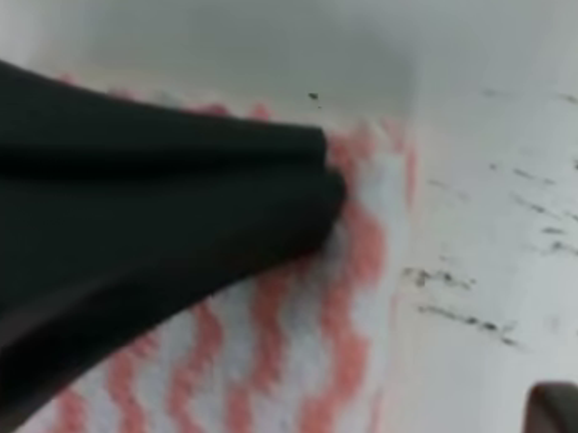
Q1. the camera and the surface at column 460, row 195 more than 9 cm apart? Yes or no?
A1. yes

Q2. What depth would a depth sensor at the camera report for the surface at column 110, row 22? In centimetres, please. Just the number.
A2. 19.4

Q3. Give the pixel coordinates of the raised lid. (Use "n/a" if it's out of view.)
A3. n/a

